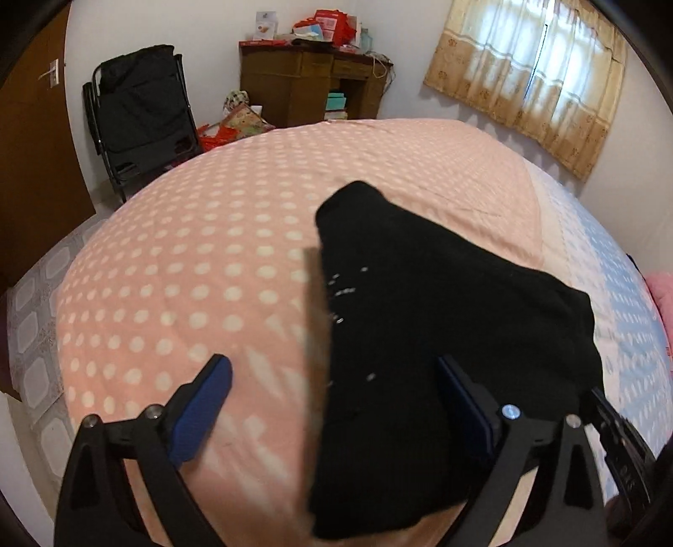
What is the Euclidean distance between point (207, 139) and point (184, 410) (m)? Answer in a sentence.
Measured point to point, point (207, 139) and point (184, 410) are 1.611 metres apart.

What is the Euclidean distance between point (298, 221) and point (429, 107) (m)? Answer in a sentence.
Measured point to point, point (298, 221) and point (429, 107) are 2.255 metres apart.

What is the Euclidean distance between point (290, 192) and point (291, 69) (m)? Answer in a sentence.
Measured point to point, point (290, 192) and point (291, 69) are 1.472 metres apart.

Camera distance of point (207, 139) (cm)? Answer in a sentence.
Relative to the camera, point (207, 139) sits at a depth of 121.6 centimetres.

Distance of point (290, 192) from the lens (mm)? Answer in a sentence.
In this image, the depth of point (290, 192) is roughly 174 millimetres.

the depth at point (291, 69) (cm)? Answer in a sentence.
Looking through the camera, point (291, 69) is about 105.6 centimetres away.

